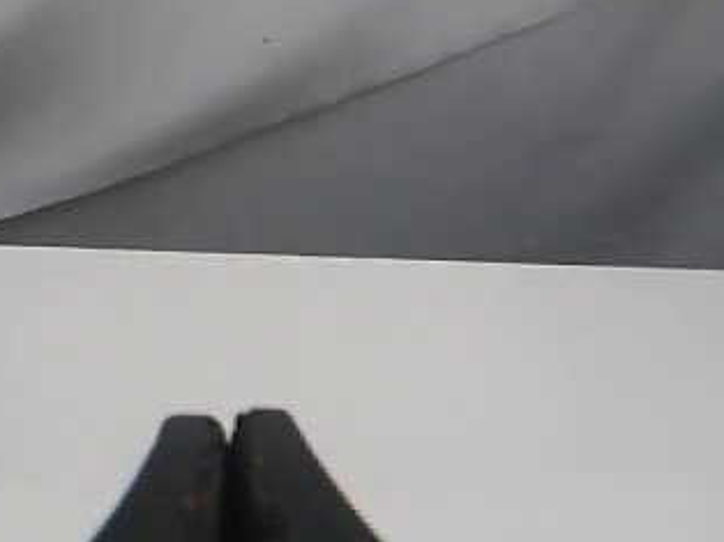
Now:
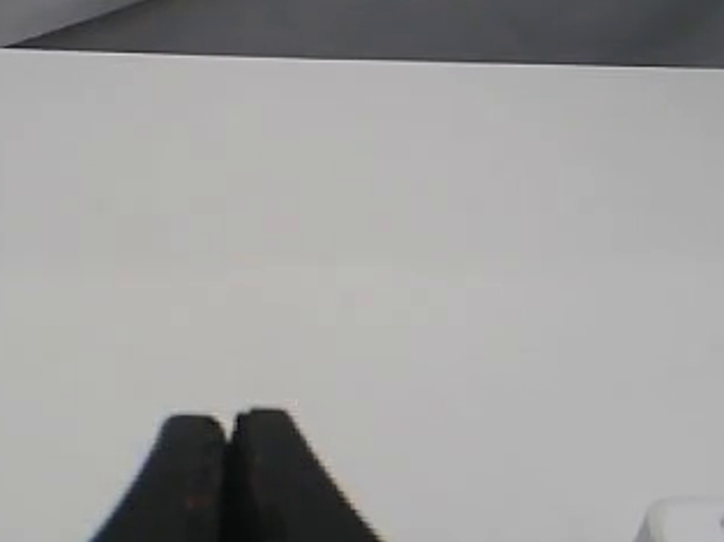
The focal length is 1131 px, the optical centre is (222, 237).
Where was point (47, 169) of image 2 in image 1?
[31, 389]
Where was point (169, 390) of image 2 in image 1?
out of view
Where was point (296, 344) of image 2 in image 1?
out of view
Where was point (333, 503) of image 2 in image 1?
on the gripper
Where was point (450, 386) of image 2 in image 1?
out of view
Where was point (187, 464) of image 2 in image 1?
on the gripper
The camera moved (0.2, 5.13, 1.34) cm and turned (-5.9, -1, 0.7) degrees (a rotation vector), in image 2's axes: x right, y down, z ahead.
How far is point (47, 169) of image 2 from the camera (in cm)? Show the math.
Same point in image 1: (31, 389)
Lens distortion: small
Without the rotation = (31, 389) rotated by (5.9, 1, -0.7) degrees = (54, 274)
Shift in y = 274 − 169 = 105 px
Pixels from centre = 274 − 237 = 37 px
Depth = (focal length × move down − pixels from centre × move ahead) ÷ shift = (1131 × 5.13 − 37 × 1.34) ÷ 105 = (5802.03 − 49.58) ÷ 105 = 5752.45 ÷ 105 = 54.8 cm
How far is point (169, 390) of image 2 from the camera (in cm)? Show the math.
Same point in image 1: out of view, so can't triangulate
Depth by eye ≈ 41.4 cm
